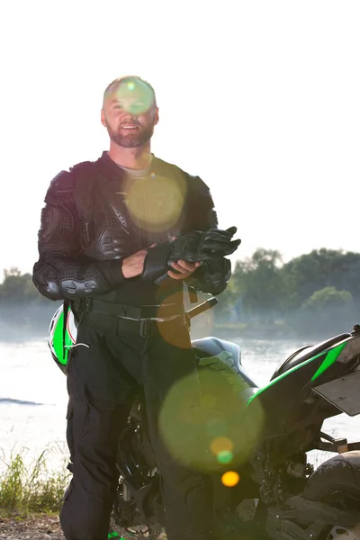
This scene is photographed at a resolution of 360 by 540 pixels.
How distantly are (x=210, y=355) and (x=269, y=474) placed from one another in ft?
2.47

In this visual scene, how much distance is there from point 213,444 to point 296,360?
60 centimetres

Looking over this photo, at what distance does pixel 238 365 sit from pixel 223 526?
0.85m

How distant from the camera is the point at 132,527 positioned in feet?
12.9

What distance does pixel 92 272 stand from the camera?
3.55 meters

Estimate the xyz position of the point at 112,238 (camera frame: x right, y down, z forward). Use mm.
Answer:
(-345, -160, 3682)

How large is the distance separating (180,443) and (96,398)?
0.48 metres

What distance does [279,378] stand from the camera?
3.43 metres

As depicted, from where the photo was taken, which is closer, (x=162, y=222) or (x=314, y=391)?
(x=314, y=391)

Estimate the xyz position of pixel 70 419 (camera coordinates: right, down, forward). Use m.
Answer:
(-0.57, 0.78, 3.73)

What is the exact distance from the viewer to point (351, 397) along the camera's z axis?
3109mm

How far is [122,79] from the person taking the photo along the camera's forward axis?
3828mm

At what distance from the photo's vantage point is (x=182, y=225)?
12.6 ft

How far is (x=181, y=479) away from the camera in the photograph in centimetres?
355

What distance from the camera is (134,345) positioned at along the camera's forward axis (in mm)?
3641

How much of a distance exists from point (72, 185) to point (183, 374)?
1.14 m

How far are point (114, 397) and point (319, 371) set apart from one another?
3.40 feet

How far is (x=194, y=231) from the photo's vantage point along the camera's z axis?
133 inches

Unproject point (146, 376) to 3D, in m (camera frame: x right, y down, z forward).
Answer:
(-0.17, 0.54, 3.60)
